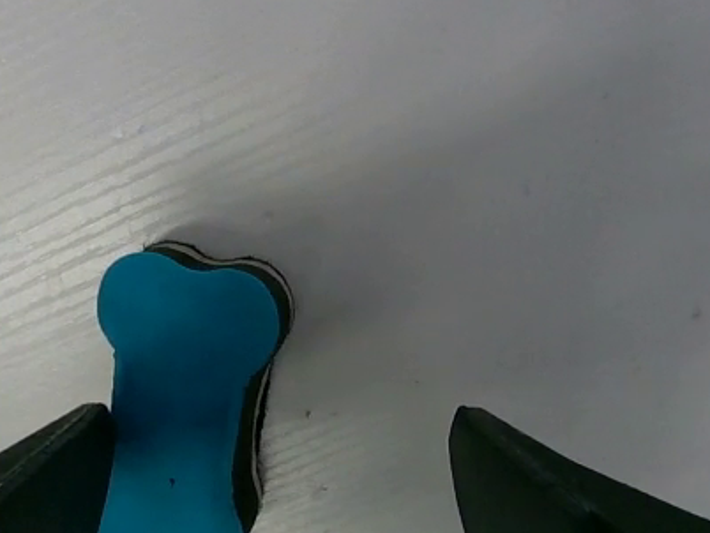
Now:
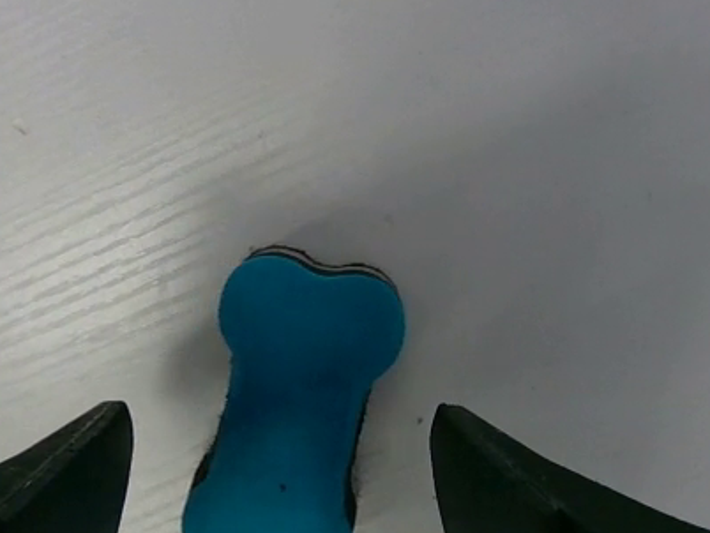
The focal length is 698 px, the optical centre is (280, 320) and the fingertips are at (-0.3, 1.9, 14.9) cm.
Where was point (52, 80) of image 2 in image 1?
out of view
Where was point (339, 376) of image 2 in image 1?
[218, 371]
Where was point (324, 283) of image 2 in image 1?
[198, 278]
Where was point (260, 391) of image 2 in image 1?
[141, 386]
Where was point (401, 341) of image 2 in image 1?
[283, 336]
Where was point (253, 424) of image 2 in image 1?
[136, 419]
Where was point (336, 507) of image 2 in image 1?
[225, 500]
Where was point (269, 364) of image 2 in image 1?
[148, 359]
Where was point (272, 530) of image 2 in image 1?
[165, 523]
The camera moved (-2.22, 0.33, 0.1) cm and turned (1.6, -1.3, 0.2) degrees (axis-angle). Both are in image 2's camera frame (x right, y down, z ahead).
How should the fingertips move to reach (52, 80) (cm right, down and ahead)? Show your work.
In image 1: out of view, so can't triangulate
Depth by eye ~ 15.4 cm
Right of the camera = (x - centre x) * depth / focal length = (52 - 280) * 15.4 / 698 = -5.0 cm
Down from the camera = (y - centre y) * depth / focal length = (80 - 320) * 15.4 / 698 = -5.3 cm
Offset = (right, down, depth) - fingertips = (-5.0, -5.3, 15.4) - (-0.3, 1.9, 14.9) = (-4.7, -7.2, 0.5) cm
Would closing now pinch that exact spot? no
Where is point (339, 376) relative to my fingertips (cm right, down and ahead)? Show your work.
In image 1: (218, 371)
Lens distortion: small
Without the rotation = (218, 371) rotated by (-1.6, 1.3, -0.2) degrees = (234, 391)
Disparity in x = 234 - 339 = -105 px
Pixels from centre = 234 - 280 = -46 px
Depth = (focal length * move right - pixels from centre * move ahead) / disparity = (698 * (-2.22) - (-46) * 0.1) / (-105) = (-1549.56 - (-4.6)) / (-105) = -1544.96 / (-105) = 14.7 cm
Right of the camera = (x - centre x) * depth / focal length = (339 - 280) * 14.7 / 698 = 1.2 cm
Down from the camera = (y - centre y) * depth / focal length = (376 - 320) * 14.7 / 698 = 1.2 cm
Offset = (right, down, depth) - fingertips = (1.2, 1.2, 14.7) - (-0.3, 1.9, 14.9) = (1.5, -0.7, -0.2) cm
Would closing now pinch that exact spot? yes
